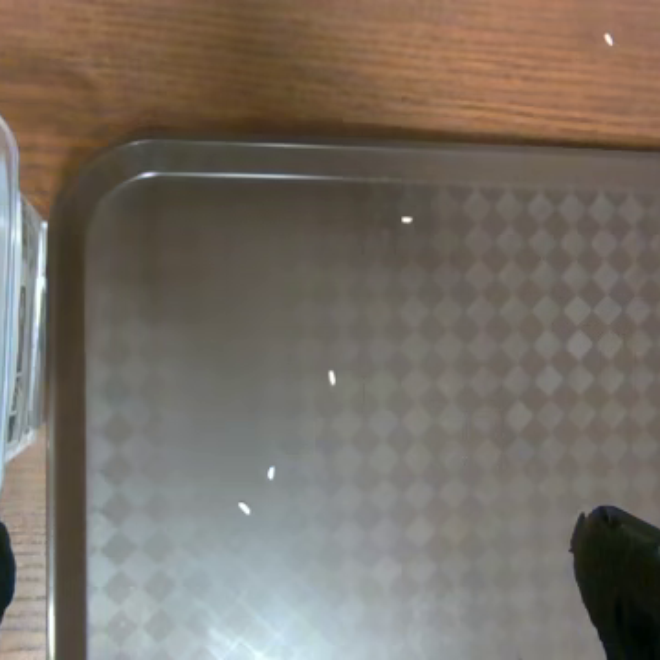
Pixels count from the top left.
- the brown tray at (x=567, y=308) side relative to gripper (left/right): right
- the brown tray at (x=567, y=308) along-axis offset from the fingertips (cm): 21
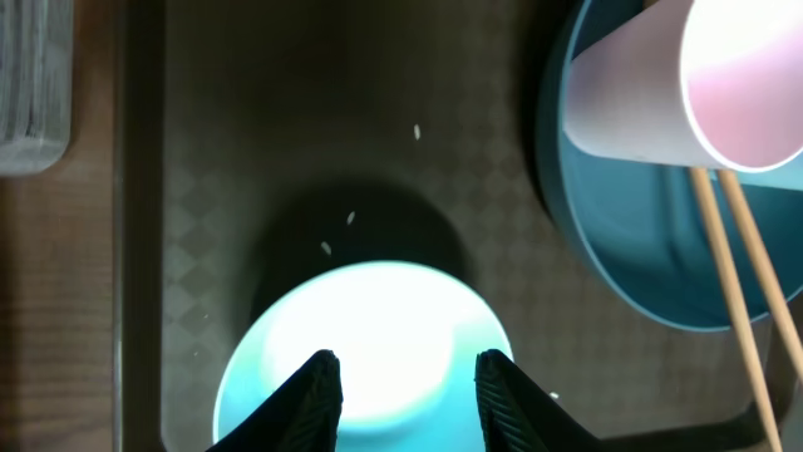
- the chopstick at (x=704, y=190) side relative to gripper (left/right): right
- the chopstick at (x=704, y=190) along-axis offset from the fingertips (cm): 12
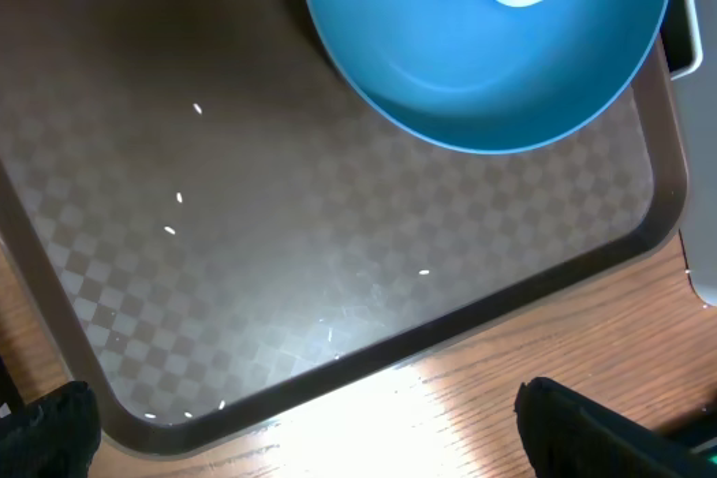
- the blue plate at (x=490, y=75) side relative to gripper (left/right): right
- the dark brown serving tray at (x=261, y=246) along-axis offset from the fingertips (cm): 17
